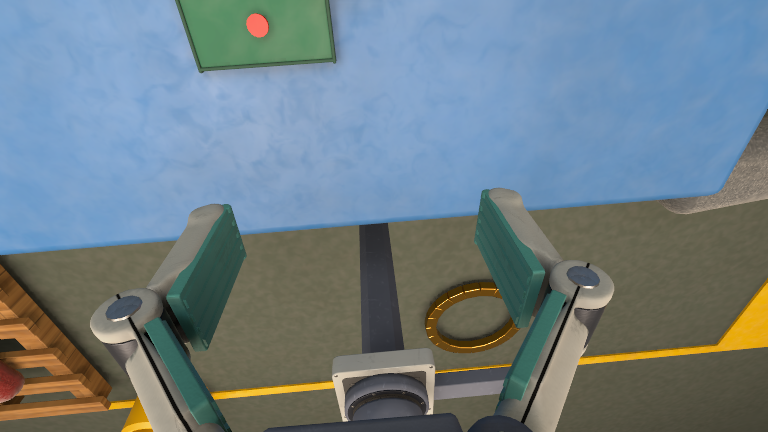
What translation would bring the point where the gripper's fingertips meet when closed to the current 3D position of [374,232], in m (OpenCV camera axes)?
(-0.019, 0.045, 0.930)

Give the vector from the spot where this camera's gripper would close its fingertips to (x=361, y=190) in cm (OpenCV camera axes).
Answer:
(-2.3, -4.0, 38.4)

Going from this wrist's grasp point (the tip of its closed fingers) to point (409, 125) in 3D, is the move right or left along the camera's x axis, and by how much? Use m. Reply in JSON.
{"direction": "right", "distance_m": 0.042}

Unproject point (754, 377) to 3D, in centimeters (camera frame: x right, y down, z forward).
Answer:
(271.7, 118.4, 266.1)

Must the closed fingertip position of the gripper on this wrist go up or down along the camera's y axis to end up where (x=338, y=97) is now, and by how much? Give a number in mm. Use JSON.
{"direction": "up", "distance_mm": 148}

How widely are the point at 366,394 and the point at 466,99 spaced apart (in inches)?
17.04

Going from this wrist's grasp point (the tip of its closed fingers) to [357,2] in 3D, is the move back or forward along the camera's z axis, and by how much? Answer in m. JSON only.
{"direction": "forward", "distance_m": 0.250}

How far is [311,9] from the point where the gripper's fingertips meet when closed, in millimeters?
335

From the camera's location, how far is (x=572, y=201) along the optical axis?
1.829 ft

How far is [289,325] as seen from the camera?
197.0cm

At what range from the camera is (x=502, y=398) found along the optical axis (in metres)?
0.079

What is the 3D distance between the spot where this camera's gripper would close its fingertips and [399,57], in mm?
342

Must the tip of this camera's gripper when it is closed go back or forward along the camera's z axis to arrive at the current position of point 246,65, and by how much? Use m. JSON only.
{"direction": "forward", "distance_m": 0.269}

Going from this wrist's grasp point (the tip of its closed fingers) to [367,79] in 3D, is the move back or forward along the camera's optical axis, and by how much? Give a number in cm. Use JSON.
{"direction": "forward", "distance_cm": 29.6}

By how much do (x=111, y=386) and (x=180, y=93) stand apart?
252.6 centimetres

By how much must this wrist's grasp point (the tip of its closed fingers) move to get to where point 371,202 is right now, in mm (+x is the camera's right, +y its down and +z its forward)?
(-9, -24, 397)

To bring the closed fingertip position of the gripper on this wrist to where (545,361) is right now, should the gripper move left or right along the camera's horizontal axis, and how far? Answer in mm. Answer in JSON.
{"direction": "right", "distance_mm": 43}

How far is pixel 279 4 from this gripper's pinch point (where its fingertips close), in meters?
0.341

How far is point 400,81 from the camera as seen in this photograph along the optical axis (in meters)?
0.436

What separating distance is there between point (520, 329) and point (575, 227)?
75.3cm
